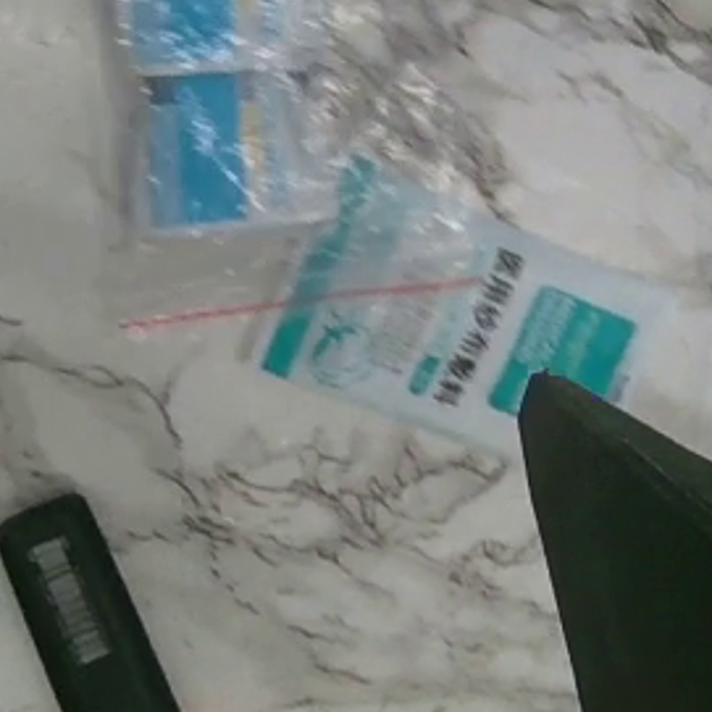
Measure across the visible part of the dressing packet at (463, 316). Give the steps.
True size ≈ 5.7 cm
Opposite edges: (417, 425), (503, 225)
Size in the image = √((503 - 417)² + (425 - 225)²) = 218 px
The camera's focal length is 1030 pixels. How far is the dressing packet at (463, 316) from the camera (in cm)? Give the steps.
Distance = focal length × true size / size in the image = 1030 × 5.7 / 218 = 26.9 cm
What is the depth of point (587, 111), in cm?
27.1
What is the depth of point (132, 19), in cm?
23.2
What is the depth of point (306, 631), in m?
0.278
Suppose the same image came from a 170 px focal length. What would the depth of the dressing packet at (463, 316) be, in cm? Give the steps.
Distance = focal length × true size / size in the image = 170 × 5.7 / 218 = 4.4 cm
